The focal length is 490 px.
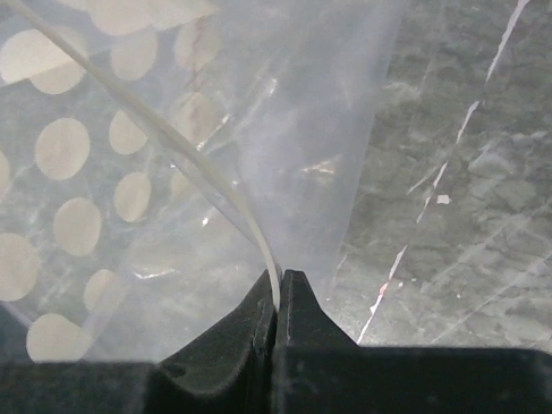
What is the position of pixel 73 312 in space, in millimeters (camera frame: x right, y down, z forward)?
(-177, 92, 437)

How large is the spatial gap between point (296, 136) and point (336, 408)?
32.3 cm

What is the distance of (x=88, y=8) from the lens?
42.8 centimetres

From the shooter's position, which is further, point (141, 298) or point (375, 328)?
point (141, 298)

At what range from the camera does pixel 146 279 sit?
403mm

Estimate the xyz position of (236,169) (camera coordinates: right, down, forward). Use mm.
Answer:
(-29, -27, 365)

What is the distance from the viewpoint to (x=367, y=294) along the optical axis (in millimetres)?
324

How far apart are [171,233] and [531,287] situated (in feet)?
0.851

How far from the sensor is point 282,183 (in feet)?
1.153

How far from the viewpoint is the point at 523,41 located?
0.284 metres

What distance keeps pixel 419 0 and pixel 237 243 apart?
0.208 m

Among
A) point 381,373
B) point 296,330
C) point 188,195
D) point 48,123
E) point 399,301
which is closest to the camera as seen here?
point 381,373

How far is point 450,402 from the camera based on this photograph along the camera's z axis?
0.102 feet

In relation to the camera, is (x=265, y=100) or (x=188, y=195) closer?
(x=265, y=100)

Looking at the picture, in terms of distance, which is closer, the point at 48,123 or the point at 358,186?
the point at 358,186

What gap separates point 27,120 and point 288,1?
0.895 feet

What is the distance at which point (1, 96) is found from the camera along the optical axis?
486 millimetres

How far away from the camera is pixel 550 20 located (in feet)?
0.912

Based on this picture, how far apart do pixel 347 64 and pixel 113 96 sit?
7.89 inches

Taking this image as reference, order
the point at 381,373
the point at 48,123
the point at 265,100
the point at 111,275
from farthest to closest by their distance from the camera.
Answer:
1. the point at 48,123
2. the point at 111,275
3. the point at 265,100
4. the point at 381,373

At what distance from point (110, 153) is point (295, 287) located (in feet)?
1.102

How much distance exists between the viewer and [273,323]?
0.102 meters

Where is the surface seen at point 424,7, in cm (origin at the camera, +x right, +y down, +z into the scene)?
(9.5, -12.7, 31.0)
